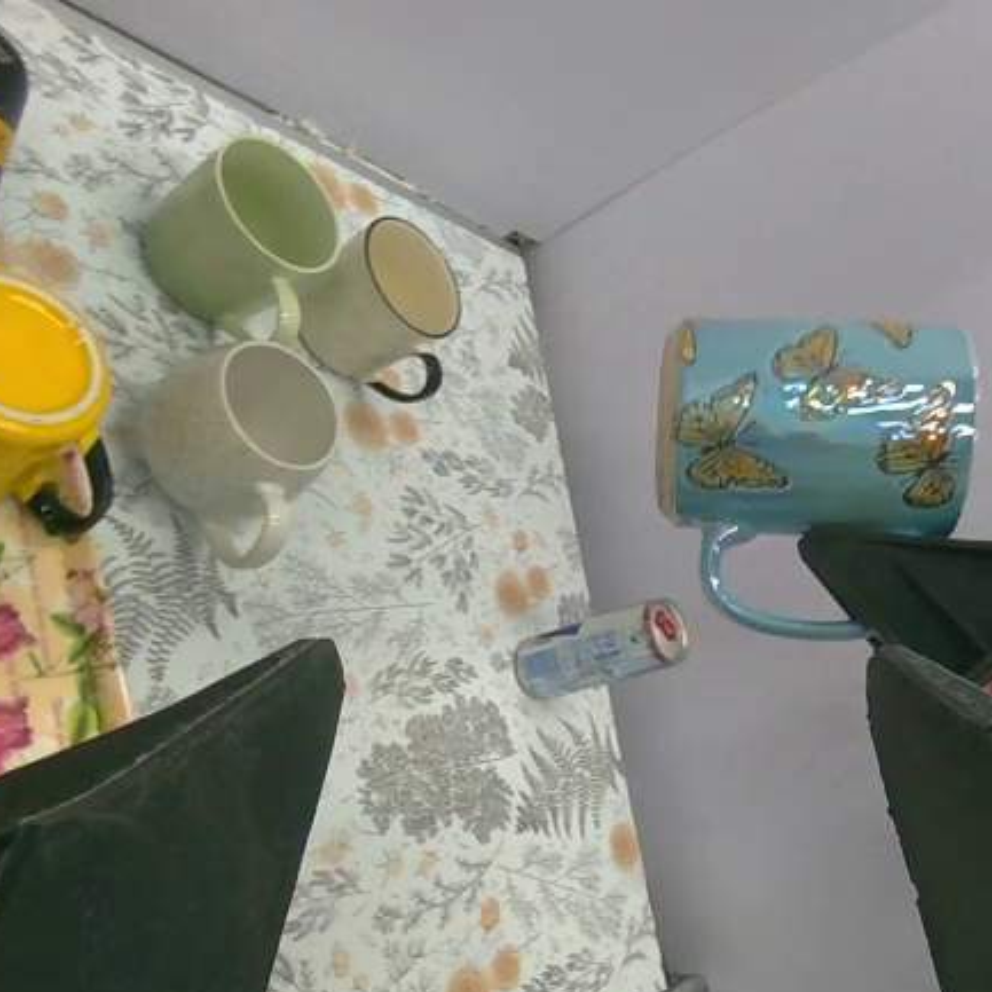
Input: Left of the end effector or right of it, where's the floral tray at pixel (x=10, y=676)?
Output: Left.
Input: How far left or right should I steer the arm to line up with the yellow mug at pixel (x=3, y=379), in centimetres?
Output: Left: 25.3 centimetres.
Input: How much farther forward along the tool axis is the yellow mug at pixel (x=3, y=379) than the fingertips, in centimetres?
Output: 21.1 centimetres.
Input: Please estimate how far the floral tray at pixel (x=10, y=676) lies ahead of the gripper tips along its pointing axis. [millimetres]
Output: 141 millimetres.
